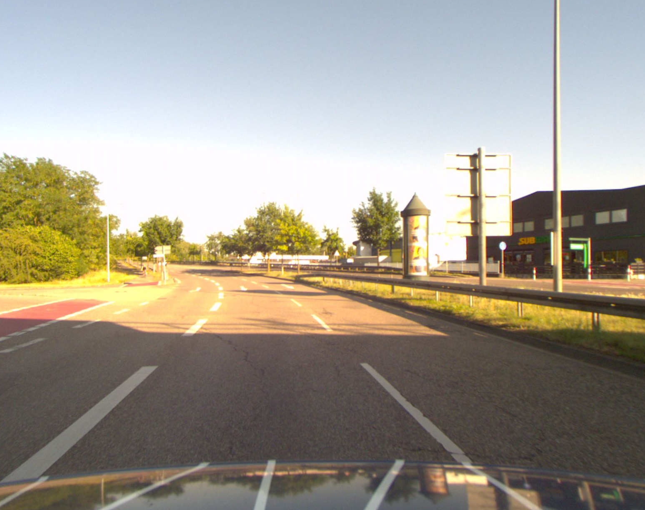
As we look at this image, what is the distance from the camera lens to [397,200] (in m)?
46.1

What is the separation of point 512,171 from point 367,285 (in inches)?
323

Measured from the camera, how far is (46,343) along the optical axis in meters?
8.03

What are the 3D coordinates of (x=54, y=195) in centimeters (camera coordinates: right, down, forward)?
(-3134, -699, 4046)

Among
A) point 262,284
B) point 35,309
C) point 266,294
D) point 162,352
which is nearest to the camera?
point 162,352

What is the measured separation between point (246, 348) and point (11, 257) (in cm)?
3581

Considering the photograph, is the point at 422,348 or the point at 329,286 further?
the point at 329,286

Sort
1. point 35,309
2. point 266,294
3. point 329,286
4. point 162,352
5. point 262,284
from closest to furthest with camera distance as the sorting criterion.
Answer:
1. point 162,352
2. point 35,309
3. point 266,294
4. point 329,286
5. point 262,284

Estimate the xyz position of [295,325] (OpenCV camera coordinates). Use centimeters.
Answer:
(-83, 196, 1041)

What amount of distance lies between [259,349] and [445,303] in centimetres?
831

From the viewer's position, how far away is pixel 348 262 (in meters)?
58.9

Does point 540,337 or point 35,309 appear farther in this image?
point 35,309

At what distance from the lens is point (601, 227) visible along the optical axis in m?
36.4

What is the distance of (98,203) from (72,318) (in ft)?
151

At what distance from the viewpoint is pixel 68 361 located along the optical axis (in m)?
6.43

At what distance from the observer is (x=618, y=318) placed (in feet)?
20.9

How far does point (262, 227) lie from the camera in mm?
49142

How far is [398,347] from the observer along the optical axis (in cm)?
761

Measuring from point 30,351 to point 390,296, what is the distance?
13.1 meters

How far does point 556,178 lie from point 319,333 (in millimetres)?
7847

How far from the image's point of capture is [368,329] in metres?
9.58

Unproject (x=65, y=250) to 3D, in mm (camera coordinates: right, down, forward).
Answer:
(-26129, -420, 35215)

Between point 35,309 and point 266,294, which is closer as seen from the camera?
point 35,309
